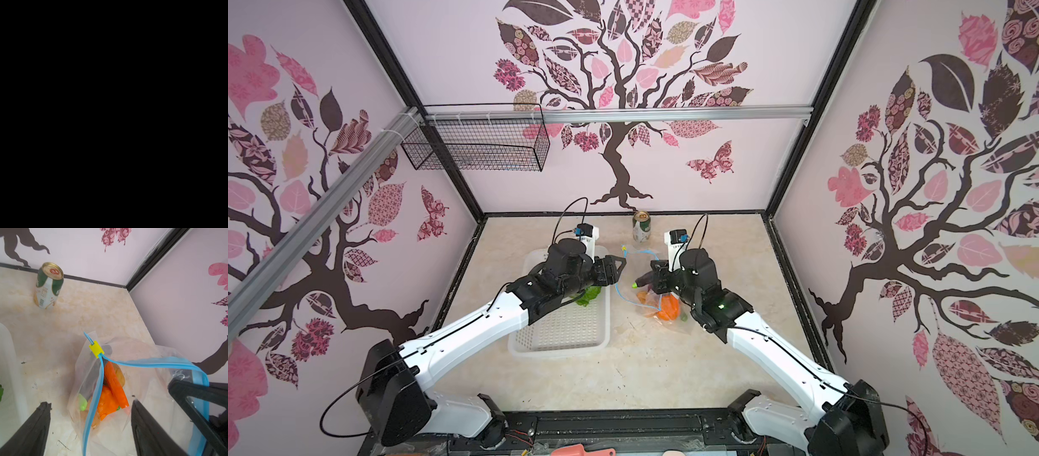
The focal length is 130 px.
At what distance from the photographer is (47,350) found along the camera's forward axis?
31.7cm

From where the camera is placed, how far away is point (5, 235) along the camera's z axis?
0.299m

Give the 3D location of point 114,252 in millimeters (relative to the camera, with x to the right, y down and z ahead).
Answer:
(0, -367, 555)

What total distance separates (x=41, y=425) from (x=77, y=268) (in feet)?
1.880

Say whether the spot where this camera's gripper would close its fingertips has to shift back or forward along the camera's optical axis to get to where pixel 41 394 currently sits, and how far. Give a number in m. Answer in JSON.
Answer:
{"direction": "forward", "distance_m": 0.176}

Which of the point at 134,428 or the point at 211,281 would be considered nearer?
the point at 134,428

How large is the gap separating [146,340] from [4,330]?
1.810ft

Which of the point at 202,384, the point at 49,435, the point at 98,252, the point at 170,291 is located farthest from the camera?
the point at 170,291

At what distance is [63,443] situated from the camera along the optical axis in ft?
0.872

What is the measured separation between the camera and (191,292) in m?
0.603

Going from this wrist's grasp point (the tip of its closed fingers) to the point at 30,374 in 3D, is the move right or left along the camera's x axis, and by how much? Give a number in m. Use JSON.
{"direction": "left", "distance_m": 0.177}

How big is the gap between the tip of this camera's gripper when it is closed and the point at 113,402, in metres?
0.254

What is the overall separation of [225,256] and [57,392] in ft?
2.296

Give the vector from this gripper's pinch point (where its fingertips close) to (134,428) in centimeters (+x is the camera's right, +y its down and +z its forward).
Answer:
(3.3, 0.9, 0.1)

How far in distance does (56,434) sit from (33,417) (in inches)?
10.07

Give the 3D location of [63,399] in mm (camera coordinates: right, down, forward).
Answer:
(-125, 131, 299)

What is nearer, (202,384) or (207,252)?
(202,384)

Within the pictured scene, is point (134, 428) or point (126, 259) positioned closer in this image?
point (134, 428)

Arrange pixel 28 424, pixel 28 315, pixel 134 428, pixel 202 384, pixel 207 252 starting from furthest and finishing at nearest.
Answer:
1. pixel 207 252
2. pixel 28 315
3. pixel 202 384
4. pixel 134 428
5. pixel 28 424

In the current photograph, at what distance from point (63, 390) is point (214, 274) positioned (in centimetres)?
65.4

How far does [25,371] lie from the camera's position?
26.5 centimetres

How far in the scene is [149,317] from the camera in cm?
73.6

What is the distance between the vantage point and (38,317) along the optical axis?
1.095ft

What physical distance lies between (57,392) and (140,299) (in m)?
0.647

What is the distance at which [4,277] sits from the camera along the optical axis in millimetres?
310

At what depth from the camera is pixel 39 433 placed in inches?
2.81

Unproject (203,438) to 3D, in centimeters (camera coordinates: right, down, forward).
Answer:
(8.9, 9.3, 15.8)
